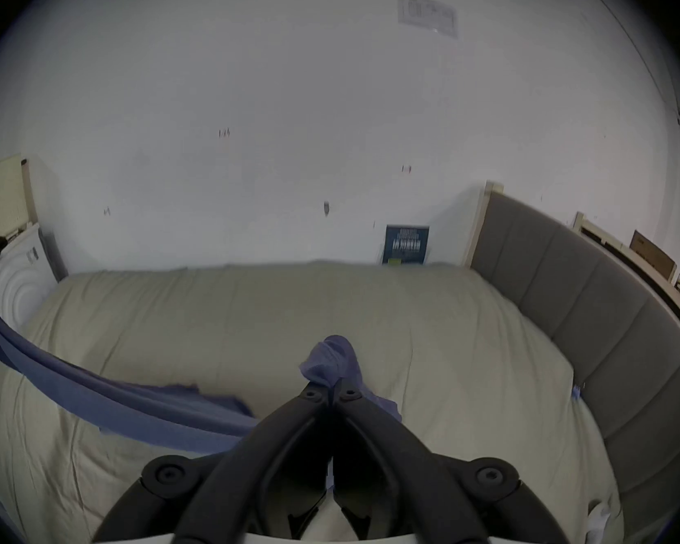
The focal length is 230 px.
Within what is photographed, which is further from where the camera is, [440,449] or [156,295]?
[156,295]

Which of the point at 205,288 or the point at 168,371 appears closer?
the point at 168,371

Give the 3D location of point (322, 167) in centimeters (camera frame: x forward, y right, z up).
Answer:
(71.8, -5.6, 34.8)

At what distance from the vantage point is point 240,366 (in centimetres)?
41.5

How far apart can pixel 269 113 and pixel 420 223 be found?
66.4cm

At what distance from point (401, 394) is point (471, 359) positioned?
0.619 feet

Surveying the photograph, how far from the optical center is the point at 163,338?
446 millimetres

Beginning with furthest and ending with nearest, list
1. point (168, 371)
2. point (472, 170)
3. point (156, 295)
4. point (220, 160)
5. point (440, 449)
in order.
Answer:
point (472, 170), point (220, 160), point (156, 295), point (168, 371), point (440, 449)

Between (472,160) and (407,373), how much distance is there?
0.79 m

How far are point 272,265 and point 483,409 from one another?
75.4 centimetres

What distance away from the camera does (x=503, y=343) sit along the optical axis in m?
0.45

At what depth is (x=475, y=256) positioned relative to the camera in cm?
79.9

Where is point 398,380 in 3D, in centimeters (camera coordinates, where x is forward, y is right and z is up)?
(39.9, 11.2, -20.5)

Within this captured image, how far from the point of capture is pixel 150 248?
77.4 cm

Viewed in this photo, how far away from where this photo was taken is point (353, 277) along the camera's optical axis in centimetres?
73.8

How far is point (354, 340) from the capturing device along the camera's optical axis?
494 mm

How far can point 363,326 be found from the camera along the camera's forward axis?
533mm

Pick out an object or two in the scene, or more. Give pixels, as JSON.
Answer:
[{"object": "grey padded headboard", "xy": [603, 318]}]
